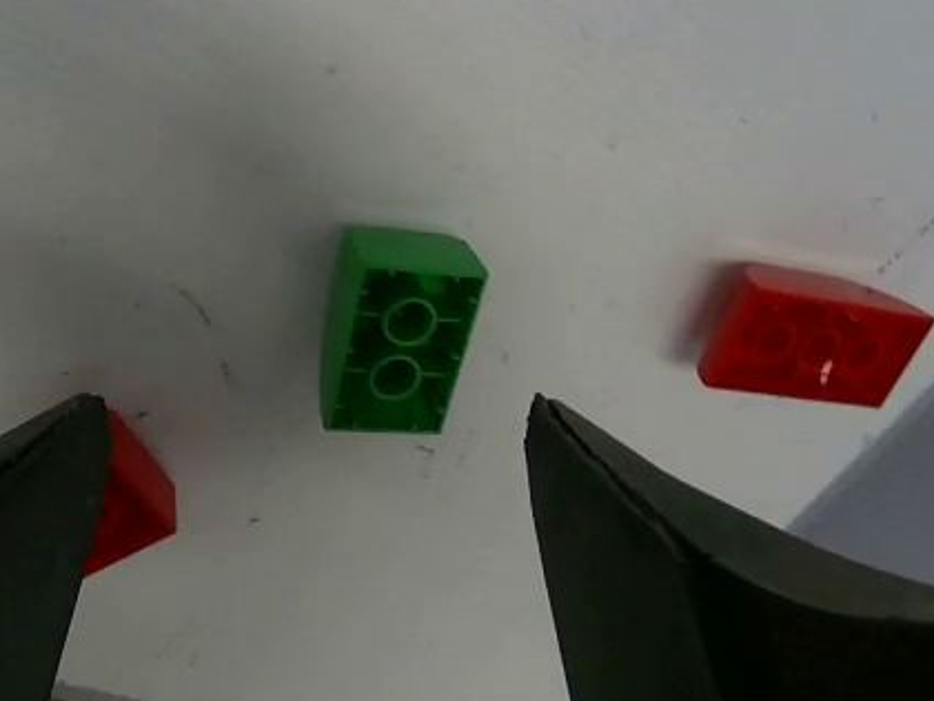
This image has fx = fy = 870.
Which direction, right or left, would a robot push the green lego located at (409, 287) to get it to the red lego located at (804, 336)?
right
Does a forward translation of 1 inch leave the gripper's fingertips short of the point level with the green lego located at (409, 287)? Reply YES or NO.
YES
